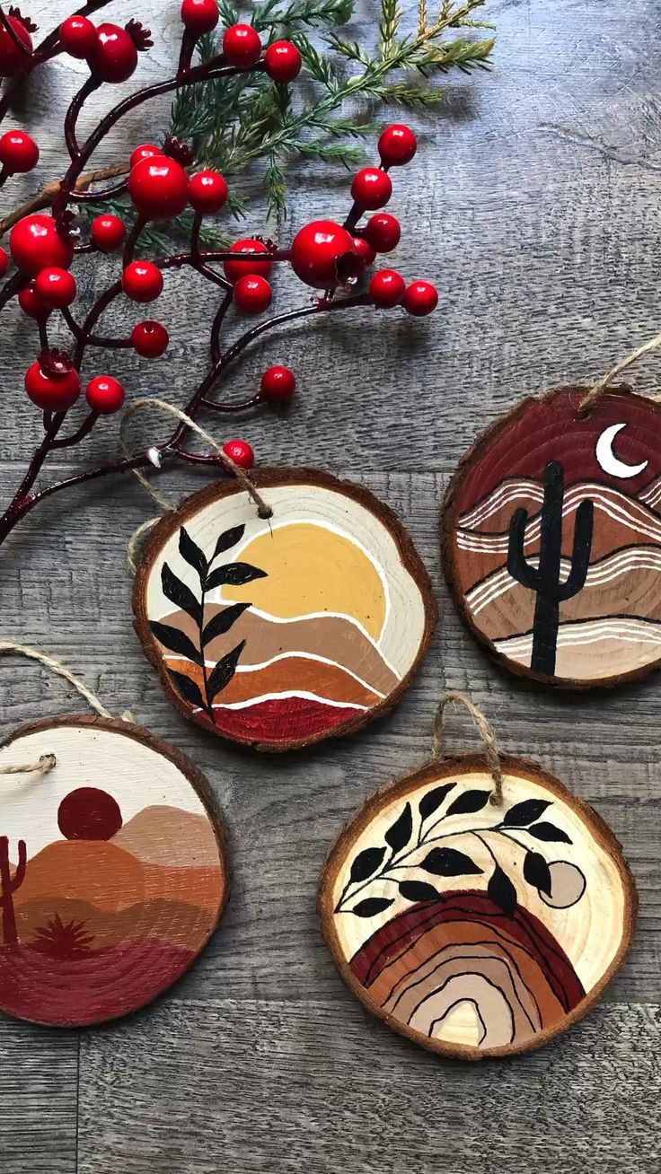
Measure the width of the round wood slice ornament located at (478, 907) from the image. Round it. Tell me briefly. Looks like 8 centimetres.
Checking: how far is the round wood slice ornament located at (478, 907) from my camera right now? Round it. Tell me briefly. Looks like 31 centimetres.
